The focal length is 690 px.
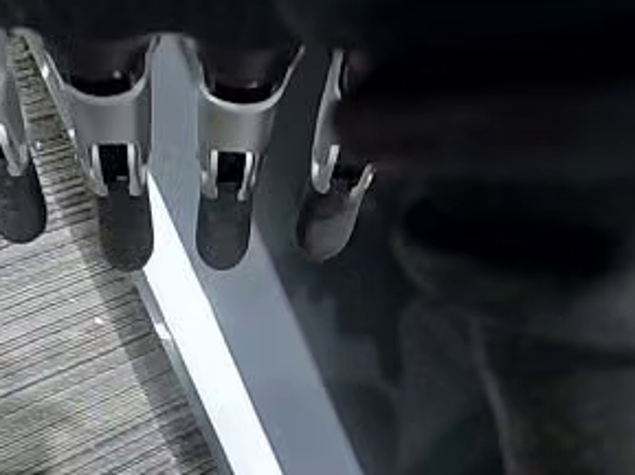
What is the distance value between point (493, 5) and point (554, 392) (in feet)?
0.102

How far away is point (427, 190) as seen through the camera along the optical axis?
0.213 ft

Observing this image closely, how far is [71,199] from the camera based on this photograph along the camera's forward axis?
2.110 feet

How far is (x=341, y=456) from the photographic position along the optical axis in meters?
0.580

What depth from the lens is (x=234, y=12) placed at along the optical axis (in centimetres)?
7.6

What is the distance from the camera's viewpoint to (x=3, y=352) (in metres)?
0.577

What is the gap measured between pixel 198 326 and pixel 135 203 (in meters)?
0.391

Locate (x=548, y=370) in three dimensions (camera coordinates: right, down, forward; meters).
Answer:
(0.019, 0.012, 0.062)

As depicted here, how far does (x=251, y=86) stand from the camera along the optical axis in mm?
147

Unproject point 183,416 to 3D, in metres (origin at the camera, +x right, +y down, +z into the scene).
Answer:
(-0.131, 0.175, 0.658)

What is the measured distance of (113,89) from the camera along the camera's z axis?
14.1 cm

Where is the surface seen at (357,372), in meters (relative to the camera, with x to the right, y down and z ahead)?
(0.036, 0.118, 0.607)

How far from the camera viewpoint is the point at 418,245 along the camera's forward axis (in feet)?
0.219

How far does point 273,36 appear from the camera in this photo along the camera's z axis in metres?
0.081

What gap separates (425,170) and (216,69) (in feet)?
0.281

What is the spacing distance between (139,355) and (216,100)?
0.535 meters

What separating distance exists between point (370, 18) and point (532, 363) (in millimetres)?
31
